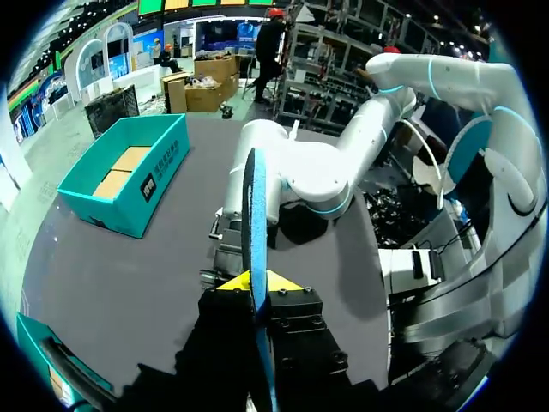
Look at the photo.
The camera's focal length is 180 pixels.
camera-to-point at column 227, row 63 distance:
2073 millimeters
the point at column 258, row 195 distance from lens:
110 millimeters
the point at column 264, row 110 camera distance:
2680 millimeters
